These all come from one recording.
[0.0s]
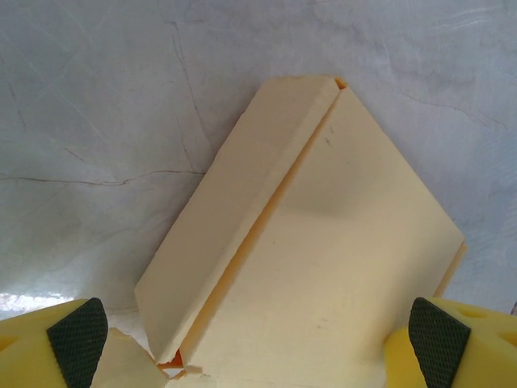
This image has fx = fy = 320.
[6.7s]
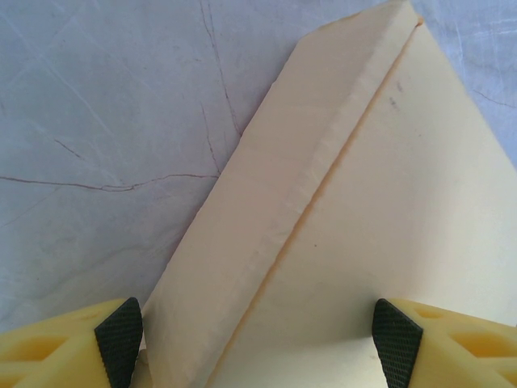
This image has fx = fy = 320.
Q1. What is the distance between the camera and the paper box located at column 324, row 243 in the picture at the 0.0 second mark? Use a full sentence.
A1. The estimated depth of the paper box located at column 324, row 243 in the picture at the 0.0 second mark from the camera is 11.5 centimeters.

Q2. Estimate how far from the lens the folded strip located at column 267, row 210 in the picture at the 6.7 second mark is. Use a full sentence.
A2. The z-distance from the camera to the folded strip located at column 267, row 210 in the picture at the 6.7 second mark is 7.2 centimeters.

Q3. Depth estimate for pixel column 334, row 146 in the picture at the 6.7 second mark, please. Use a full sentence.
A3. Along the camera's viewing axis, pixel column 334, row 146 in the picture at the 6.7 second mark is 7.3 centimeters out.

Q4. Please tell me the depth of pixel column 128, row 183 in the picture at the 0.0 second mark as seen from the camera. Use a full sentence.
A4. Pixel column 128, row 183 in the picture at the 0.0 second mark lies at roughly 11.6 centimeters from the camera.

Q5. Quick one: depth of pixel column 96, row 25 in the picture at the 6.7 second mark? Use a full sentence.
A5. In camera coordinates, pixel column 96, row 25 in the picture at the 6.7 second mark has a depth of 7.6 centimeters.

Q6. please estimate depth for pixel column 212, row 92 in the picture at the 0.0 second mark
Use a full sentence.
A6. The estimated depth of pixel column 212, row 92 in the picture at the 0.0 second mark from the camera is 12.3 centimeters.

